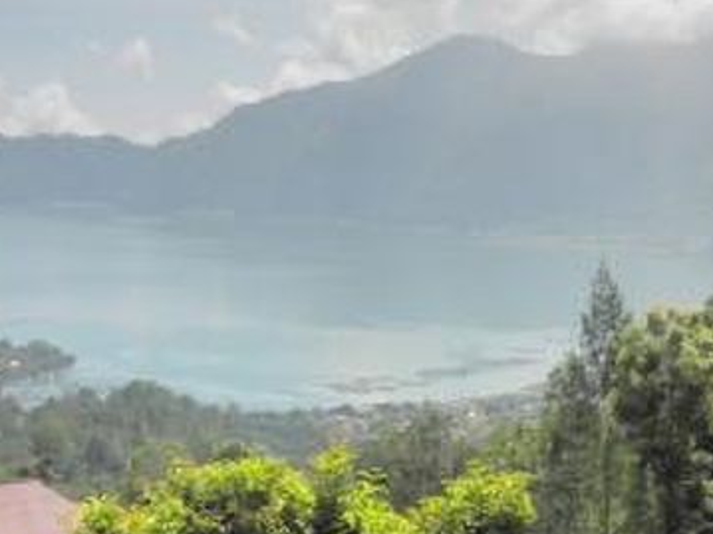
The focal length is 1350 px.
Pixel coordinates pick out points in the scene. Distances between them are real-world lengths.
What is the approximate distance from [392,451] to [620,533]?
1084 cm

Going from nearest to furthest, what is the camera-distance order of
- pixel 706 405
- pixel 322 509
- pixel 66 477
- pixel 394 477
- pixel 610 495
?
pixel 322 509 → pixel 706 405 → pixel 610 495 → pixel 394 477 → pixel 66 477

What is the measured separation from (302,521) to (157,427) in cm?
7573

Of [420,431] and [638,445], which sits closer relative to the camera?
[638,445]

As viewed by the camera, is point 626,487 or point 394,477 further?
point 394,477

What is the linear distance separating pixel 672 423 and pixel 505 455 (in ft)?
32.9

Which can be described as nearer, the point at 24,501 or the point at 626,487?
the point at 626,487

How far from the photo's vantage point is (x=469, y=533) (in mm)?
4820

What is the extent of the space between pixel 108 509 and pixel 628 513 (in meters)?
18.1

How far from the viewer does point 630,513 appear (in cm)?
2170

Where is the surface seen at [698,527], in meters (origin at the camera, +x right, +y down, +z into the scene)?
(5.03, 3.85, 20.17)

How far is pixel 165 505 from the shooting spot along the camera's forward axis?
4.58 meters

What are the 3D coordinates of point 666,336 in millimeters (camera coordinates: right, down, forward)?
(4327, 981, 19198)

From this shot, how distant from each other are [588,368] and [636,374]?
662 cm

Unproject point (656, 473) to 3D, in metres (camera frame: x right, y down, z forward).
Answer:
(4.34, 3.01, 19.83)

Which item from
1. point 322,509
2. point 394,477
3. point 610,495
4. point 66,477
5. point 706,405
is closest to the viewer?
point 322,509

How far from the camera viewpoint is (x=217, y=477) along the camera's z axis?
4.58 meters

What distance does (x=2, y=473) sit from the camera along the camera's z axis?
45.2 m

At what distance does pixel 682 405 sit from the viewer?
19153mm

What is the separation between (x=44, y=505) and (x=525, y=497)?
22.8 metres

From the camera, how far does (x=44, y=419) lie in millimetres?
77660

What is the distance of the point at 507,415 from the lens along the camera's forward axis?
80.4m

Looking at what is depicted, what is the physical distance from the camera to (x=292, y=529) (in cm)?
451
